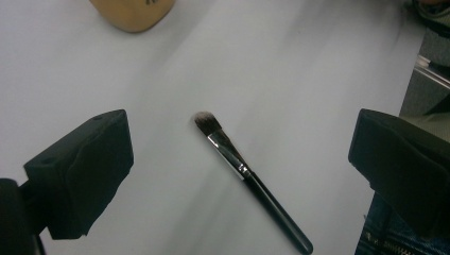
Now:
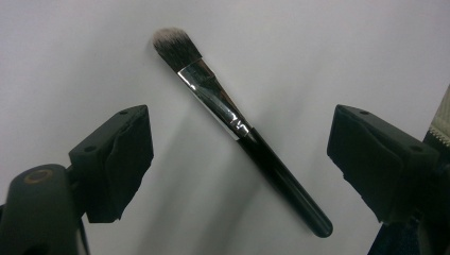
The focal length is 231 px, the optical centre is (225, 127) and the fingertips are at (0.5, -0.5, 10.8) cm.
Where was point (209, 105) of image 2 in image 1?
[226, 156]
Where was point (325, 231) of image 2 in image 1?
[307, 250]
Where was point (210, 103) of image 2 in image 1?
[226, 155]
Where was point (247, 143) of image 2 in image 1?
[250, 181]
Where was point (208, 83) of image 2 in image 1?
[225, 143]
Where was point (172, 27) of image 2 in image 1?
[205, 111]
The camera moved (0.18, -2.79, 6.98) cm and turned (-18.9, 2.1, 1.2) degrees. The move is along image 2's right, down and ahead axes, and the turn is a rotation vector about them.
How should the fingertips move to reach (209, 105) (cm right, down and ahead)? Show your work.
Match in image 1: (226, 156)
Lens distortion: small
Without the rotation = (226, 156) rotated by (18.9, -2.1, -1.2) degrees = (217, 79)
Parallax in y = 79 − 105 = -26 px
Pixels from centre = 79 − 127 = -48 px
Depth = (focal length × move down − pixels from centre × move ahead) ÷ parallax = (231 × (-2.79) − (-48) × 6.98) ÷ (-26) = (-644.49 − (-335.04)) ÷ (-26) = -309.45 ÷ (-26) = 11.9 cm
Right of the camera = (x − centre x) × depth ÷ focal length = (209 − 225) × 11.9 ÷ 231 = -0.8 cm
Down from the camera = (y − centre y) × depth ÷ focal length = (105 − 127) × 11.9 ÷ 231 = -1.1 cm
Offset = (right, down, depth) − fingertips = (-0.8, -1.1, 11.9) − (0.5, -0.5, 10.8) = (-1.3, -0.6, 1.1) cm
Is that point where the fingertips would close? maybe
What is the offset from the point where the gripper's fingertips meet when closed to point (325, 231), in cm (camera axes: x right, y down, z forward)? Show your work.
Match in image 1: (307, 250)
Lens distortion: small
Without the rotation = (307, 250) rotated by (18.9, -2.1, -1.2) degrees = (291, 162)
Parallax in y = 162 − 231 = -69 px
Pixels from centre = 162 − 127 = 35 px
Depth = (focal length × move down − pixels from centre × move ahead) ÷ parallax = (231 × (-2.79) − 35 × 6.98) ÷ (-69) = (-644.49 − 244.3) ÷ (-69) = -888.79 ÷ (-69) = 12.9 cm
Right of the camera = (x − centre x) × depth ÷ focal length = (325 − 225) × 12.9 ÷ 231 = 5.6 cm
Down from the camera = (y − centre y) × depth ÷ focal length = (231 − 127) × 12.9 ÷ 231 = 5.8 cm
Offset = (right, down, depth) − fingertips = (5.6, 5.8, 12.9) − (0.5, -0.5, 10.8) = (5.1, 6.3, 2.1) cm
Is that point where the fingertips would close? no
